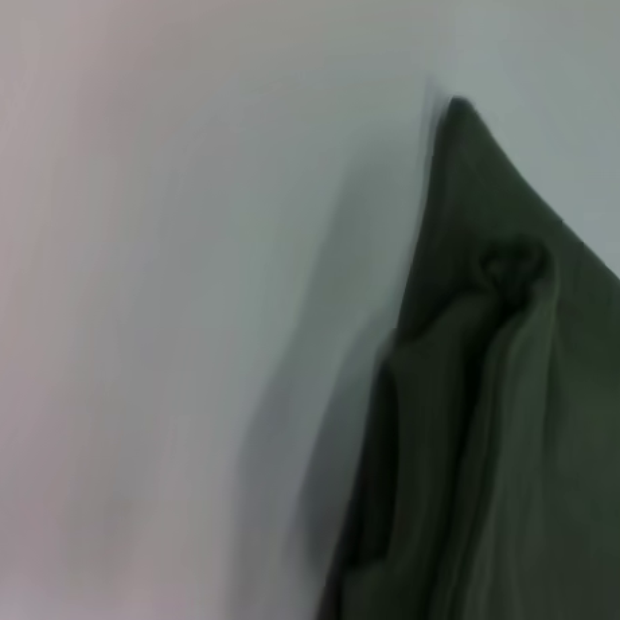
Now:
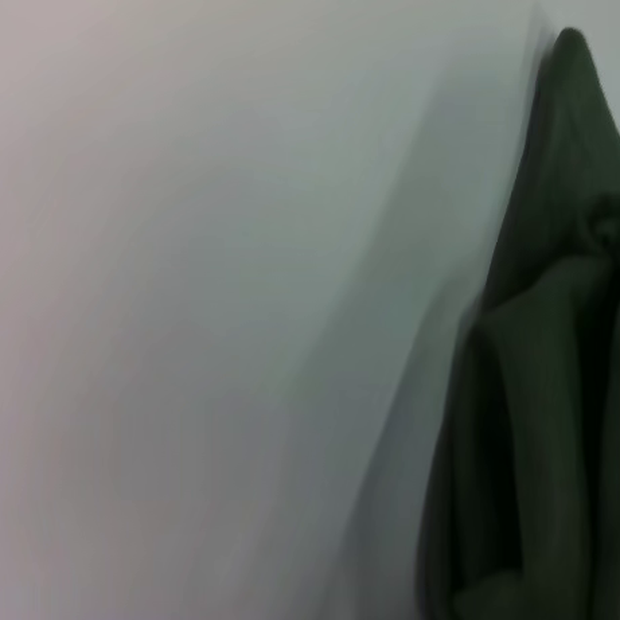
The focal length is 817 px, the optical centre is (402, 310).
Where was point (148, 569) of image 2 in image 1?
[138, 588]
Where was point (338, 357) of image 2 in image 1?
[273, 407]
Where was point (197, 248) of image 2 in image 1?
[152, 350]
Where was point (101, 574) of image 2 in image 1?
[104, 596]
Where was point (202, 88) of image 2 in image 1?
[145, 228]
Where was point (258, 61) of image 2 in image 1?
[188, 194]
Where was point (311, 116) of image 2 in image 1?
[235, 225]
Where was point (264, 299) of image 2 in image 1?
[208, 376]
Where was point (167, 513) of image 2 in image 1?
[148, 546]
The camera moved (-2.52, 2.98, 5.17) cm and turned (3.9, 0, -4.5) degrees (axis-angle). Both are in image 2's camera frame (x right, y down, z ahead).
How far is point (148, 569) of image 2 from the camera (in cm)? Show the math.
Match in image 1: (138, 588)
Lens distortion: small
With the camera's turn undone = (138, 588) rotated by (-3.9, 0, 4.5) degrees = (108, 629)
Parallax in y = 629 − 569 = 60 px
Pixels from centre = 629 − 310 = 319 px
Depth = (focal length × move down − pixels from centre × move ahead) ÷ parallax = (817 × 2.98 − 319 × 5.17) ÷ 60 = (2434.66 − 1649.23) ÷ 60 = 785.43 ÷ 60 = 13.1 cm
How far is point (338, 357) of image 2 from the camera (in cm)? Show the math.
Match in image 1: (273, 407)
Lens distortion: small
With the camera's turn undone = (273, 407) rotated by (-3.9, 0, 4.5) degrees = (262, 453)
Parallax in y = 453 − 357 = 96 px
Pixels from centre = 453 − 310 = 143 px
Depth = (focal length × move down − pixels from centre × move ahead) ÷ parallax = (817 × 2.98 − 143 × 5.17) ÷ 96 = (2434.66 − 739.31) ÷ 96 = 1695.35 ÷ 96 = 17.7 cm
